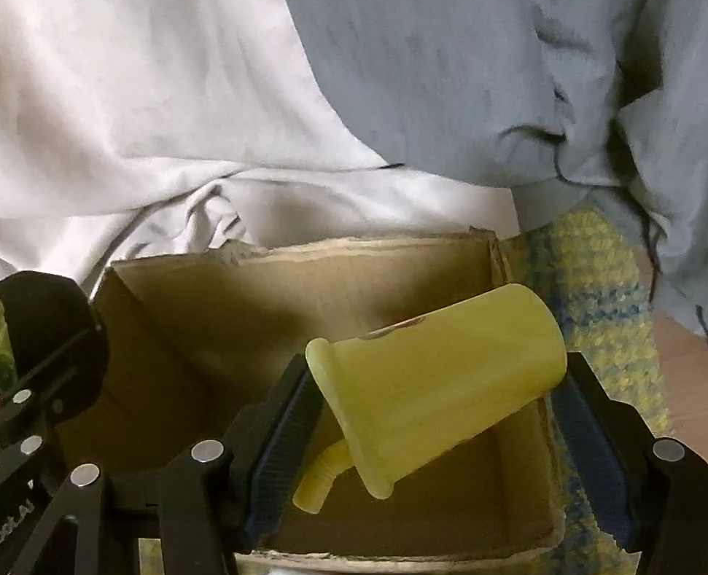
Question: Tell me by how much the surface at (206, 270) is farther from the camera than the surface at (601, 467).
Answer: About 179 millimetres

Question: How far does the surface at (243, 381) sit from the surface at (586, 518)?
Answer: About 267 millimetres

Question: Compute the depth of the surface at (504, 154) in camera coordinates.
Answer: About 313 millimetres

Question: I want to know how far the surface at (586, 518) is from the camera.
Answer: About 241 millimetres

